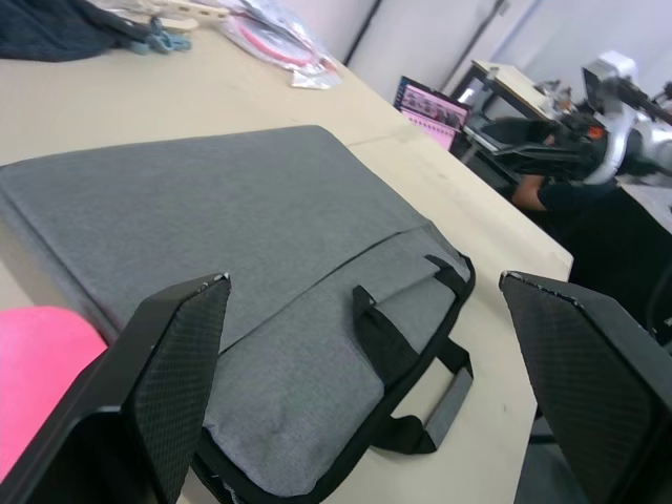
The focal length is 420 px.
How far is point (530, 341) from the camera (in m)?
0.088
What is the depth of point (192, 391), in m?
0.079
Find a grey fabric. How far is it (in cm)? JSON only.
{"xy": [299, 408], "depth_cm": 23.0}
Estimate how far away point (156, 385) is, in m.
0.063
